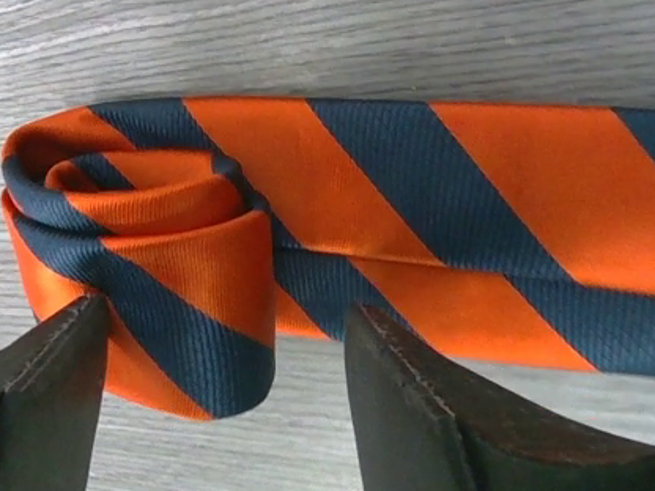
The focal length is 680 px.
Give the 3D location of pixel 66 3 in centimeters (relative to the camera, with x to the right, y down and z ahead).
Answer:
(-6.2, -5.8, 15.5)

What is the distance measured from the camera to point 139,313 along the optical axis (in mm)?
137

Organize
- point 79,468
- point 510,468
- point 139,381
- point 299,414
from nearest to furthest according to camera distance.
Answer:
point 510,468 < point 79,468 < point 139,381 < point 299,414

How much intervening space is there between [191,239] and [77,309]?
26 mm

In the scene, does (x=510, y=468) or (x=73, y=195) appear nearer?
(x=510, y=468)

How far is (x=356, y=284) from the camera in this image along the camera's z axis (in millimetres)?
157

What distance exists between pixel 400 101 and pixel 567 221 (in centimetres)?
3.9

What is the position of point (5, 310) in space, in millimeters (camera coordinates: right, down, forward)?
(-102, 21, 204)

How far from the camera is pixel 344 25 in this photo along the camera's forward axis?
5.48 inches

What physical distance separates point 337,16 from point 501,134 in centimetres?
4.0

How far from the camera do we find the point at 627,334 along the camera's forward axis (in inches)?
5.59

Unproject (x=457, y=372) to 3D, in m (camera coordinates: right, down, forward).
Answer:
(0.019, 0.019, 0.105)

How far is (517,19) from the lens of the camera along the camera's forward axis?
5.12 inches

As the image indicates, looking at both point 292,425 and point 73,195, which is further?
point 292,425

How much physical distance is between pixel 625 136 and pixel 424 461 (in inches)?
2.79

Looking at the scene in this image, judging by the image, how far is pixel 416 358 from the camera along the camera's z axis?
11.0cm

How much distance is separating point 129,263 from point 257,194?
1.32 inches

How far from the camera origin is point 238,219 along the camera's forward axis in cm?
13.7

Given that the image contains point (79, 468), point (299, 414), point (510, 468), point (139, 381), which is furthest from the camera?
point (299, 414)

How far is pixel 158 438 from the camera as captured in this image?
0.677 ft

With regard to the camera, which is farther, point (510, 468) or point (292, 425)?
point (292, 425)

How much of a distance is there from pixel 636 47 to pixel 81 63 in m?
0.12

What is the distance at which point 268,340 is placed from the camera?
0.15m
